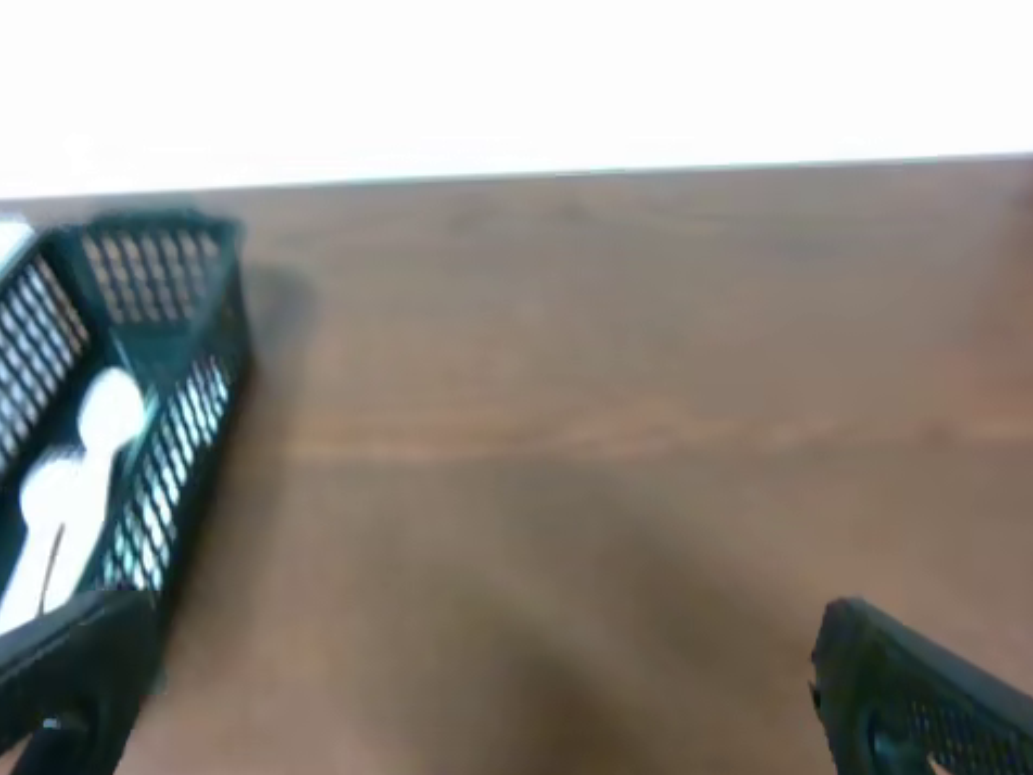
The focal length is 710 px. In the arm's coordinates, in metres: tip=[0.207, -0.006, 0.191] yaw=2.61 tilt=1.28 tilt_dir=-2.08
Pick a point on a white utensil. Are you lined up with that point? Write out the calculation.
White utensil: at (85, 491)
Going straight down, the gripper lands: below the picture
Offset right in the picture ~ -0.222 m
Offset up in the picture ~ 0.193 m
Picture right, in the arm's axes = (cos(yaw), sin(yaw)) = (cos(2.61), sin(2.61)) = (-0.862, 0.507)
Picture up, in the arm's axes = (-sin(yaw), cos(yaw)) = (-0.507, -0.862)
Move = offset right * picture right + offset up * picture up = -0.222 * (-0.862, 0.507) + 0.193 * (-0.507, -0.862) = (0.094, -0.279) m
Goal = tip + move = (0.207, -0.006) + (0.094, -0.279) = (0.301, -0.285) m
Distance to move = sqrt(0.094**2 + (-0.279)**2) = 0.294 m
Lined up (within 0.02 m)? 0.294 >= 0.02, so no
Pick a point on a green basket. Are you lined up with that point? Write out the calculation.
Green basket: at (194, 372)
Going straight down, the gripper lands: below the picture
Offset right in the picture ~ -0.153 m
Offset up in the picture ~ 0.221 m
Picture right, in the arm's axes = (cos(yaw), sin(yaw)) = (cos(2.61), sin(2.61)) = (-0.862, 0.507)
Picture up, in the arm's axes = (-sin(yaw), cos(yaw)) = (-0.507, -0.862)
Move = offset right * picture right + offset up * picture up = -0.153 * (-0.862, 0.507) + 0.221 * (-0.507, -0.862) = (0.020, -0.268) m
Goal = tip + move = (0.207, -0.006) + (0.020, -0.268) = (0.227, -0.274) m
Distance to move = sqrt(0.020**2 + (-0.268)**2) = 0.269 m
Lined up (within 0.02 m)? 0.269 >= 0.02, so no
